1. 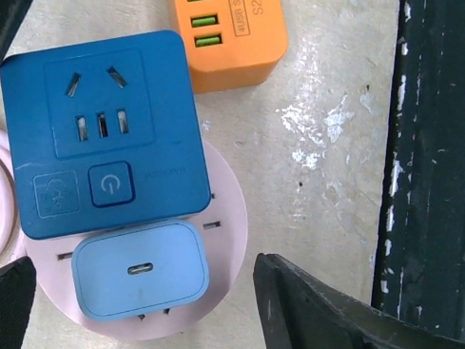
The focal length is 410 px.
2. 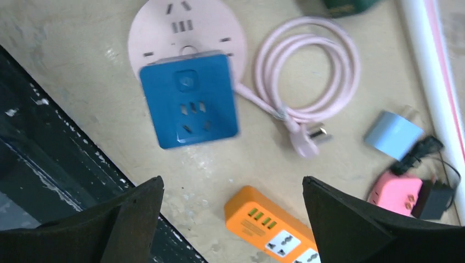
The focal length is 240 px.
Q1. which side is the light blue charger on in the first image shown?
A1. Left

